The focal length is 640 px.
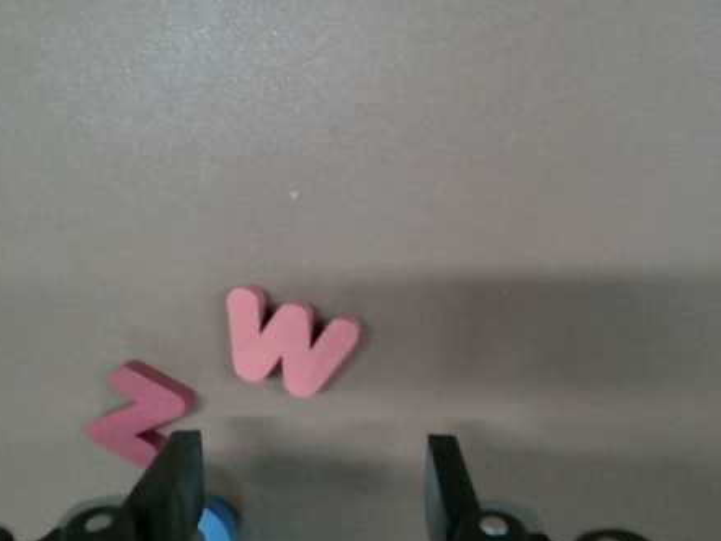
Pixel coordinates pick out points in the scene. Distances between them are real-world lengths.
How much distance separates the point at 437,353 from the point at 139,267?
0.086 metres

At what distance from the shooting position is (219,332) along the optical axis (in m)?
0.179

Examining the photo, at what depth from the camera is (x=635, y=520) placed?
0.179 metres

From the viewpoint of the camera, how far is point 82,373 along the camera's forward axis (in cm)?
18.3

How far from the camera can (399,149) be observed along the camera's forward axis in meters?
0.169

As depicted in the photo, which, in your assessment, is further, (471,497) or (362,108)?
(362,108)

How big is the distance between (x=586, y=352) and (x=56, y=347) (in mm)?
149

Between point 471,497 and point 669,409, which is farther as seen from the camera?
point 669,409

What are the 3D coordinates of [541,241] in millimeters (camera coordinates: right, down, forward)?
(49, -8, 170)

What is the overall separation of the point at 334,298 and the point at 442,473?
0.058m

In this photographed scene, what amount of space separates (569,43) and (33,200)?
15.3cm

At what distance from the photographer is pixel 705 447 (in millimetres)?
175

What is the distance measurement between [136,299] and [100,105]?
0.055 metres

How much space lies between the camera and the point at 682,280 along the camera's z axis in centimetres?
16.9

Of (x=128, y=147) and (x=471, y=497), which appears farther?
(x=128, y=147)

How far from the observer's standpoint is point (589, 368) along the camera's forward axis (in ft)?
0.571

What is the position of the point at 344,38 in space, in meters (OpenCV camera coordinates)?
(-0.004, -0.062, 0.165)

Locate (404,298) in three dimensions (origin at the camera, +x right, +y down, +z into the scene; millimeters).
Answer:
(12, 7, 174)

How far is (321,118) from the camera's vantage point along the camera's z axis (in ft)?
0.554

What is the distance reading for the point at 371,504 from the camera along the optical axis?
184mm

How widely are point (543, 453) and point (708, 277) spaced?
6.5 centimetres
